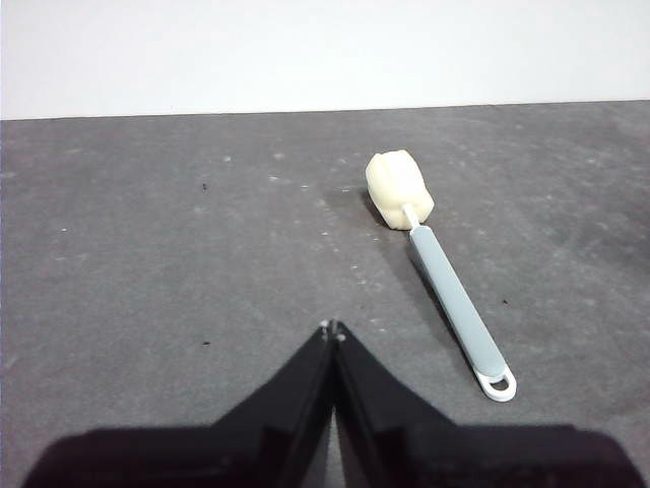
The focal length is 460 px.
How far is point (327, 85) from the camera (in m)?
0.734
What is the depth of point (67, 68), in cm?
64.3
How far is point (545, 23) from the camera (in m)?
0.761
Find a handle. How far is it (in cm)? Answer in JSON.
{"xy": [491, 368], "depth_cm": 27.8}
